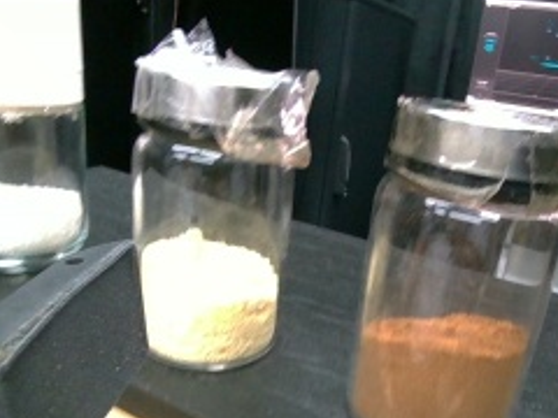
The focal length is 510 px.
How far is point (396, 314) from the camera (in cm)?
14.8
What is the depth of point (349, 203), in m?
1.800
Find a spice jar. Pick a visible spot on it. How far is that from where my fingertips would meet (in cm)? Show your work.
Where the fingertips would meet: pixel (380, 252), depth: about 11.2 cm
Spice jar: pixel (473, 193), depth: about 13.1 cm
Forward = object depth - fingertip depth = 13.1 - 11.2 = 1.9 cm
Right of the fingertips: about 2.5 cm
Down from the fingertips: about -1.4 cm
Distance = sqrt(forward^2 + right^2 + down^2) = sqrt(1.9^2 + 2.5^2 + (-1.4)^2) = 3.4 cm
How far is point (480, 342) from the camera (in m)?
0.143
